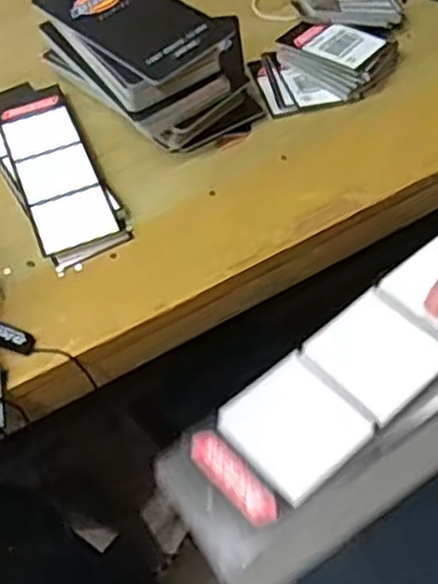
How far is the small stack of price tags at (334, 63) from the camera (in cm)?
40.6
